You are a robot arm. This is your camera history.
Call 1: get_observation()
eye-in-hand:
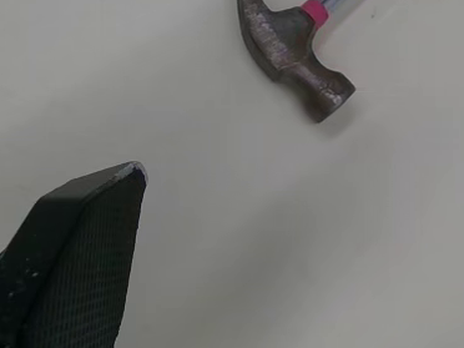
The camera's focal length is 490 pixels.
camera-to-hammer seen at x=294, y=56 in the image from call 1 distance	0.179 m
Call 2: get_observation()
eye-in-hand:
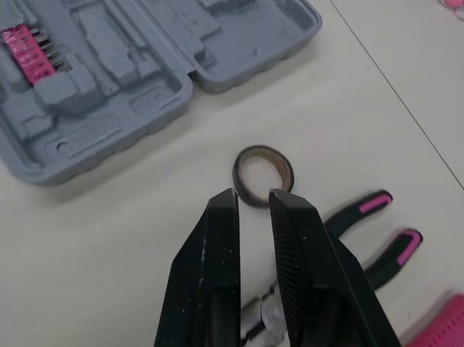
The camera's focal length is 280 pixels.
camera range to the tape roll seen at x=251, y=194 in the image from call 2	0.182 m
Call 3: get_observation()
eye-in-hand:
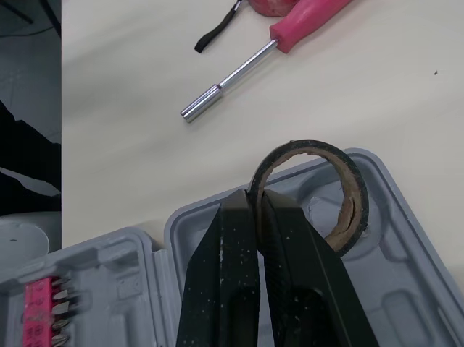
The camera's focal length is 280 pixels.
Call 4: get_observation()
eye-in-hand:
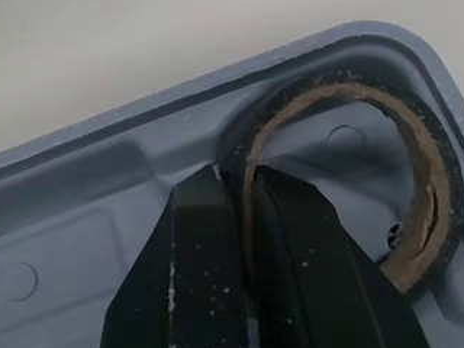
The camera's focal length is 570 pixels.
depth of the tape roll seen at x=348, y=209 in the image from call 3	0.090 m
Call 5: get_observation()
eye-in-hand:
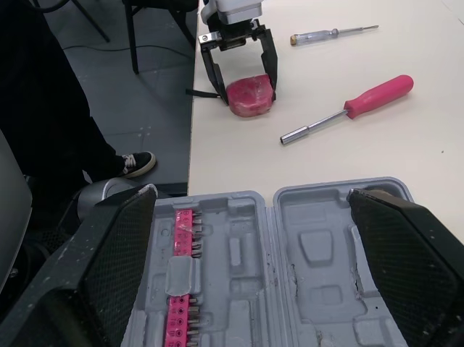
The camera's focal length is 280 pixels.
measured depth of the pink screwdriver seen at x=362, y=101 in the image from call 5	0.315 m
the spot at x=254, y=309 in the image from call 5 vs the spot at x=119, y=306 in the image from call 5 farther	The spot at x=254, y=309 in the image from call 5
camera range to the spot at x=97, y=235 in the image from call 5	0.062 m
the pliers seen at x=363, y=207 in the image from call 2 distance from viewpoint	0.185 m
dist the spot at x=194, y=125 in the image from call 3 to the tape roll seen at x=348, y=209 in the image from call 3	0.136 m
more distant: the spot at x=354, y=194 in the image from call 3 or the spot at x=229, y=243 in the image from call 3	The spot at x=354, y=194 in the image from call 3
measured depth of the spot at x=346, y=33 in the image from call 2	0.254 m
